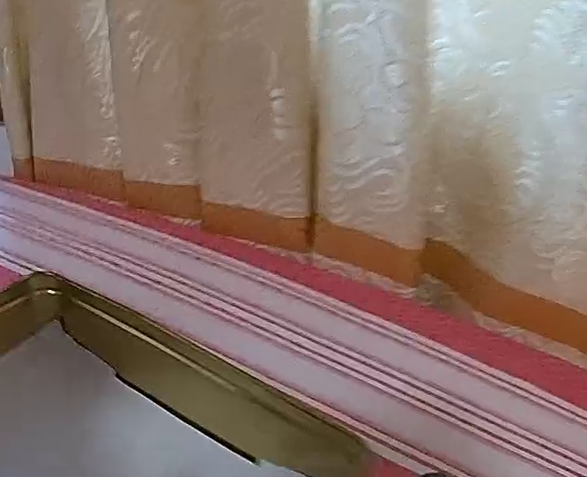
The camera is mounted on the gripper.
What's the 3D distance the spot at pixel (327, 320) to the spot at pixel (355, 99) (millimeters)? 148 mm.
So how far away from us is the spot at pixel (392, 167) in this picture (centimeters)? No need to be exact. 36 cm.
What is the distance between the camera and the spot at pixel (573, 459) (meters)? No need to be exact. 0.27 m.
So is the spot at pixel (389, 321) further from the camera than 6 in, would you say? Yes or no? Yes.
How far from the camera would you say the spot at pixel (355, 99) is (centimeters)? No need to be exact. 35 cm.
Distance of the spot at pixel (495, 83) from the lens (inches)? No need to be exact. 13 in.
